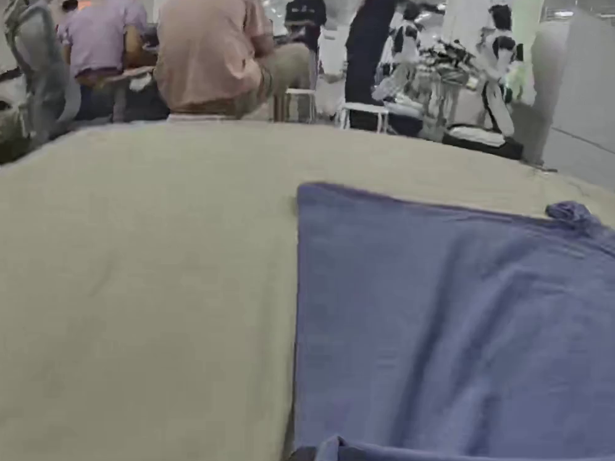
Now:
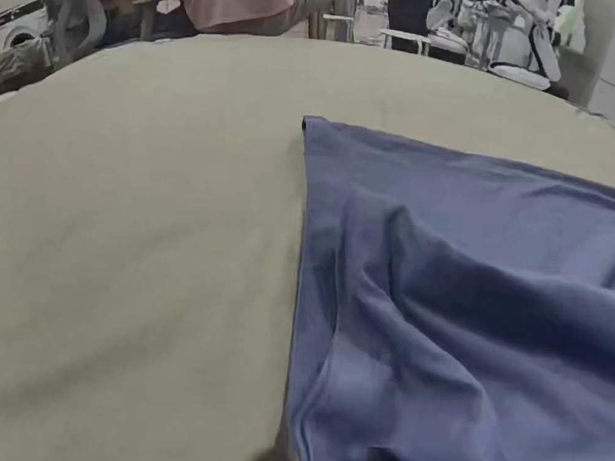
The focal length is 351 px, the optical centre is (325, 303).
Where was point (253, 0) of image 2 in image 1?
[222, 81]
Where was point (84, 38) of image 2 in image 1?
[60, 114]
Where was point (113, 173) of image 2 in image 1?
[108, 280]
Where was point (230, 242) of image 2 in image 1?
[228, 357]
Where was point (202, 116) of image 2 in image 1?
[185, 218]
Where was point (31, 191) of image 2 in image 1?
[27, 292]
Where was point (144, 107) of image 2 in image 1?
[127, 204]
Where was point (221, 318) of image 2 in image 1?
[231, 431]
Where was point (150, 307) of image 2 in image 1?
[165, 422]
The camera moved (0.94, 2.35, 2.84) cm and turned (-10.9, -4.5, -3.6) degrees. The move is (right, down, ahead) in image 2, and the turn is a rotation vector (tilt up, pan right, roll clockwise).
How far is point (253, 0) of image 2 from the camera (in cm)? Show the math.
In image 1: (222, 81)
Lens distortion: too large to triangulate
Depth by eye ≈ 88.9 cm
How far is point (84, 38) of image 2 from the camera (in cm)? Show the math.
In image 1: (60, 114)
Lens distortion: too large to triangulate
Depth by eye ≈ 94.1 cm
